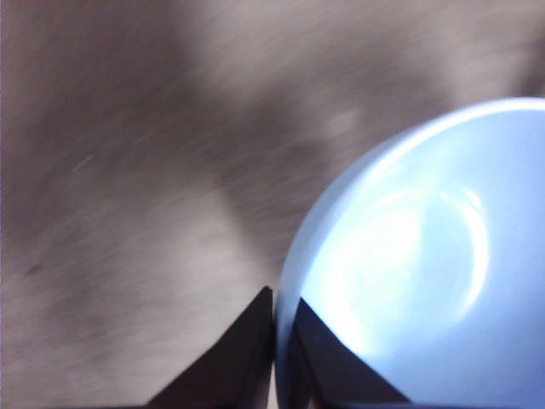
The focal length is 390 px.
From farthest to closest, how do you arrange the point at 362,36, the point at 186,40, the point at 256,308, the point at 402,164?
the point at 362,36
the point at 186,40
the point at 402,164
the point at 256,308

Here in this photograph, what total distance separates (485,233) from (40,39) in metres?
0.198

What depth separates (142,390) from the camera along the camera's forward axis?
0.577 feet

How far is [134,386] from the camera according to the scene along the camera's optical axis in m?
0.175

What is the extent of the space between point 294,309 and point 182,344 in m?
0.101

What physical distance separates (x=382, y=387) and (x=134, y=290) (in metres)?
0.131

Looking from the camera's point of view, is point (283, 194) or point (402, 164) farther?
point (283, 194)

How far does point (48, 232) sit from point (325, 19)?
15.6 centimetres

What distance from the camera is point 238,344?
0.086 meters

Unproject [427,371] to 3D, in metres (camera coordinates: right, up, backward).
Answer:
(0.059, -0.066, -0.155)

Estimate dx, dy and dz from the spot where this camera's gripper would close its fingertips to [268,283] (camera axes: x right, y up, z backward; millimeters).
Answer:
(-6, -9, -66)

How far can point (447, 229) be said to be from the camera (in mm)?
164

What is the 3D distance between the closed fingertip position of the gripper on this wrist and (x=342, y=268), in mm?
41

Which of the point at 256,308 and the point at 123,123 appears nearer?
the point at 256,308

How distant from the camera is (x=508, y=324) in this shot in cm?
15.9

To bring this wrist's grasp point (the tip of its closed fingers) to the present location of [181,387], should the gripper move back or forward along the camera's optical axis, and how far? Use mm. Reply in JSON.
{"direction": "back", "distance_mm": 52}

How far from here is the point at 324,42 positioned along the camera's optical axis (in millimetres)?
187

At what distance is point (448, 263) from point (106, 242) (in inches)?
5.77

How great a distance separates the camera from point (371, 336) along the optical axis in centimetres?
15.7

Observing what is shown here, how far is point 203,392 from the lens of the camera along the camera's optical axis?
0.070m

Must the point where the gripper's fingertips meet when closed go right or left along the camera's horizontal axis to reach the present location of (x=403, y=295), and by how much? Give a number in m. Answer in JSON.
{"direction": "right", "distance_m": 0.051}

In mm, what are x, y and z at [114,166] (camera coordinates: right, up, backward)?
(-70, 16, -165)

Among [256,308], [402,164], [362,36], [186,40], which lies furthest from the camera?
[362,36]

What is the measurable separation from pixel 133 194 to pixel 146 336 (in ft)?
0.211

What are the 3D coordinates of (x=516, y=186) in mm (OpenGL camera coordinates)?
(92, 7, -151)

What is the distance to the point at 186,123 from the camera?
17.2cm

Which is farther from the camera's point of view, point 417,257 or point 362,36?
point 362,36
